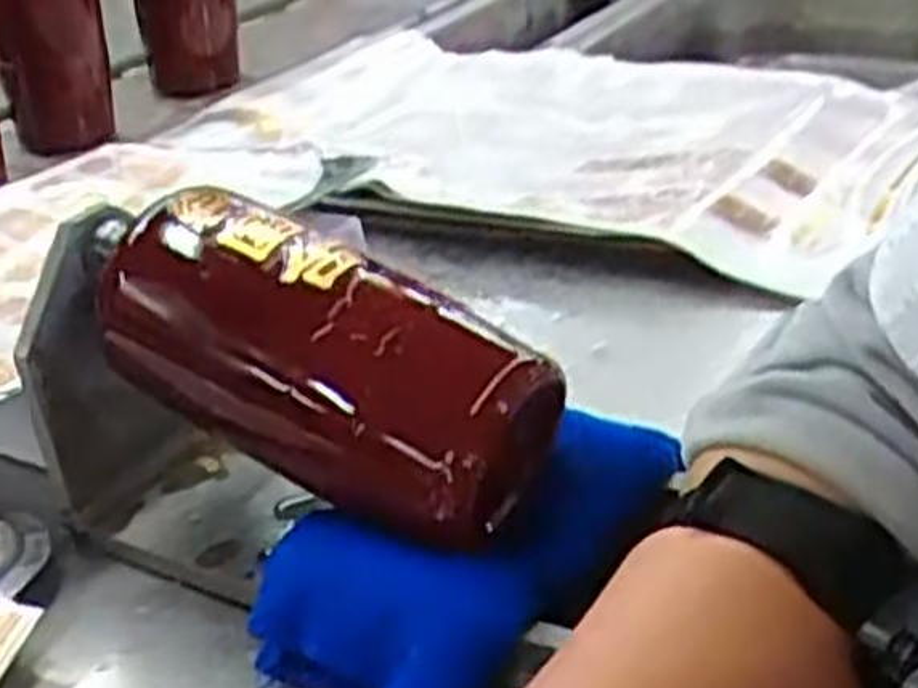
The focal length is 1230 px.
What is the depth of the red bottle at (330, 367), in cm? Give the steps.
Opposite edges: (112, 252), (536, 476)
Physical span ≈ 17.7 cm
Span in pixels = √((536 − 112)² + (476 − 252)²) = 480 px
Distance from the camera = focal length × physical span ÷ span in pixels = 1230 × 17.7 ÷ 480 = 45.4 cm
